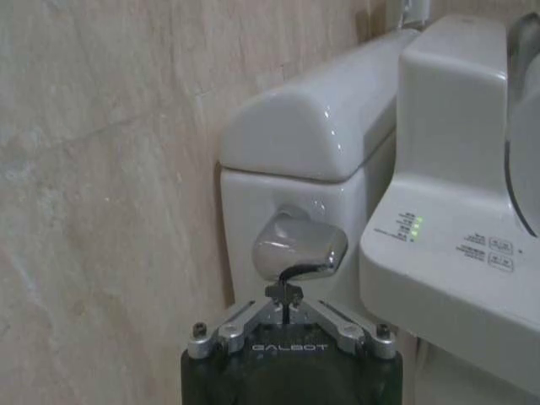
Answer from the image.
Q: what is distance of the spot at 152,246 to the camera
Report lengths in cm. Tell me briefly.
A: Close to 23.4cm.
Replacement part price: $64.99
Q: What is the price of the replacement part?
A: $64.99
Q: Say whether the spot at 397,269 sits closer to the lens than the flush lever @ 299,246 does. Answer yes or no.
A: Yes
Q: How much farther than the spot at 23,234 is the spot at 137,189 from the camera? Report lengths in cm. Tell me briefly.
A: It's 5.6cm deeper.
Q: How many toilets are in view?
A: There is one toilet in view.
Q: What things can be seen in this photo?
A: A white toilet with its tank and flush lever, an electronic bidet seat, a beige tiled wall and a black and silver gripper.
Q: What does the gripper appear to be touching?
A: The flush lever
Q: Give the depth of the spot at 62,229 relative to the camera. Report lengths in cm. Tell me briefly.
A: It's roughly 18.5cm from the lens.
